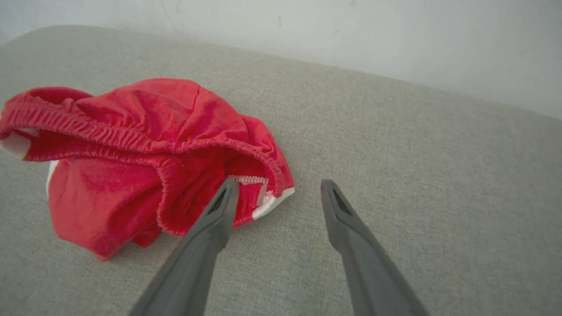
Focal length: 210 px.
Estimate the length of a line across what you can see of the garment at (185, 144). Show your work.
True span ≈ 17.2 cm
Edges: (47, 180), (263, 124)
Span in the image = sqrt((263 - 47)^2 + (180 - 124)^2) = 223 px
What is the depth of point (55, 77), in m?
0.281
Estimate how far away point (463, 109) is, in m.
0.262
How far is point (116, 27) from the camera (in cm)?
54.9
